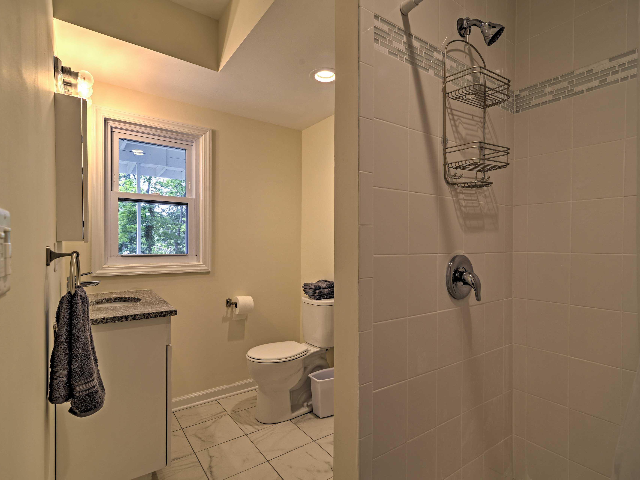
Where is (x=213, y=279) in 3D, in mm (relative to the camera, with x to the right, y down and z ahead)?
(-845, 314, 2749)

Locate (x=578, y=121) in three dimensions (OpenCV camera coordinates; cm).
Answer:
(101, -46, 135)

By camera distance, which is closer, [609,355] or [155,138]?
[609,355]

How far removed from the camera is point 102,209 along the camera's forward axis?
91.5 inches

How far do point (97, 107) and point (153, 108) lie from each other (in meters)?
0.35

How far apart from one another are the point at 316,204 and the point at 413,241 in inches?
76.5

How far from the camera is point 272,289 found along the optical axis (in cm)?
306

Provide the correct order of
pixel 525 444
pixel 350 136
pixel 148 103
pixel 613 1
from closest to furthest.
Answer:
1. pixel 350 136
2. pixel 613 1
3. pixel 525 444
4. pixel 148 103

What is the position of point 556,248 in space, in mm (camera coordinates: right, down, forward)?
(971, 35, 1408)

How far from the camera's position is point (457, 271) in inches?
49.5

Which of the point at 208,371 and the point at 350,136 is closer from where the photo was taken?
the point at 350,136

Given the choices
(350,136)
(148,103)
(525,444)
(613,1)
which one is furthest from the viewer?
(148,103)

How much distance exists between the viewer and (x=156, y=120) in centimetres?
251

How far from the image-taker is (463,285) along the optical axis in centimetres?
127

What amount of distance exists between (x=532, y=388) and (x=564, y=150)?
39.8 inches

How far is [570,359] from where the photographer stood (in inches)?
54.0

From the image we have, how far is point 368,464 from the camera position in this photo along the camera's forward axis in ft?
3.34

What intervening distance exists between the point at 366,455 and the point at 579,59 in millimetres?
1642

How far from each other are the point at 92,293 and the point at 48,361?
1239mm

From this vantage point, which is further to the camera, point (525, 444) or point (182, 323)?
point (182, 323)

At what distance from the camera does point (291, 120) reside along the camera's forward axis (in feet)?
9.76

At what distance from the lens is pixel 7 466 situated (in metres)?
0.49

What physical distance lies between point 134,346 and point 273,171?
188 cm
